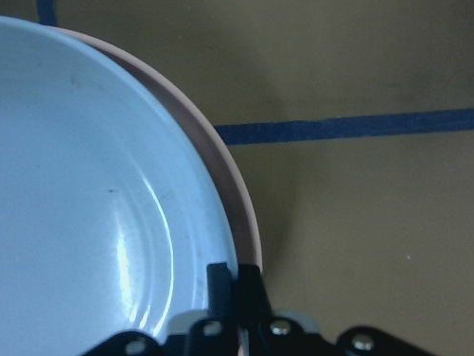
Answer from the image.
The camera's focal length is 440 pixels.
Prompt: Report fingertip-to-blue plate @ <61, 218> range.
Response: 8.6 cm

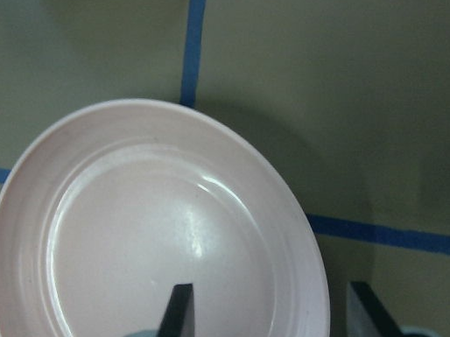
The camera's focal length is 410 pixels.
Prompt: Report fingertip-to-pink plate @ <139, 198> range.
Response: 11.7 cm

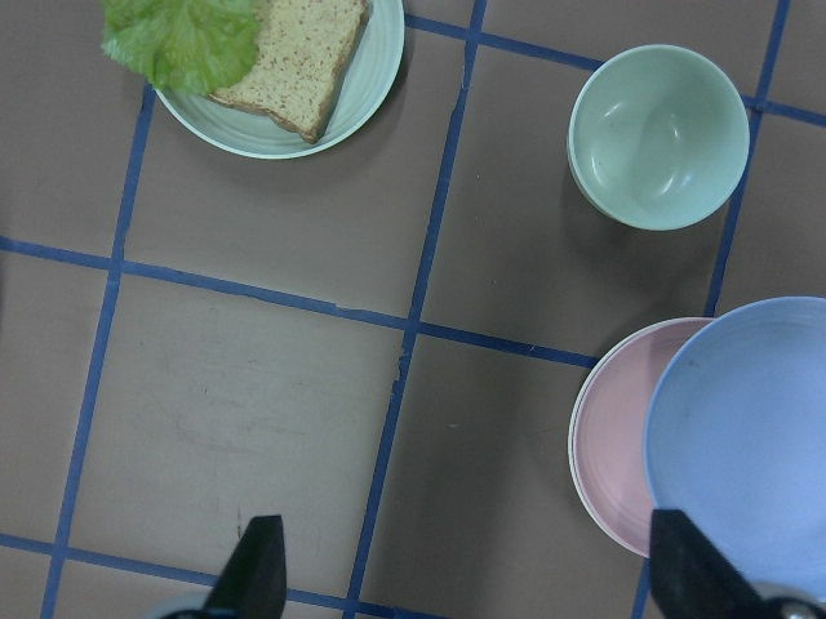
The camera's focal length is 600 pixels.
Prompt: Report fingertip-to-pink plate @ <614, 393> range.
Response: 36.2 cm

